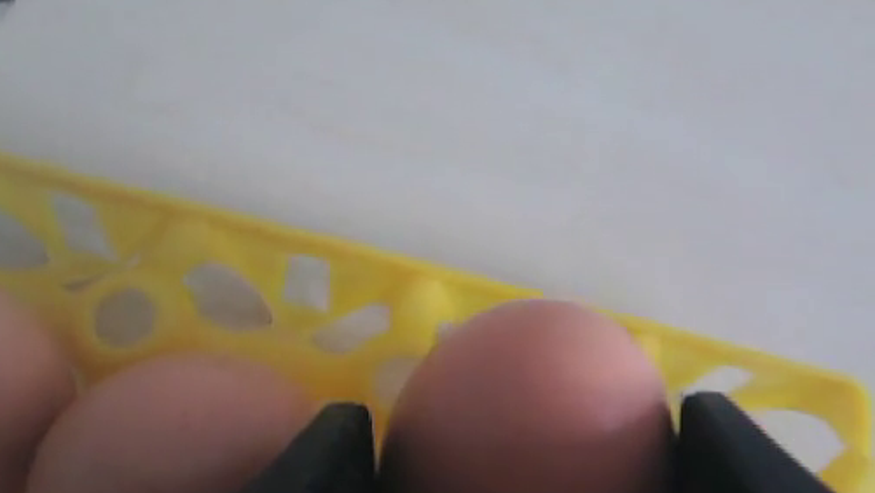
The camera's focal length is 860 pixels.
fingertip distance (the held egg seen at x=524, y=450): 1.4 centimeters
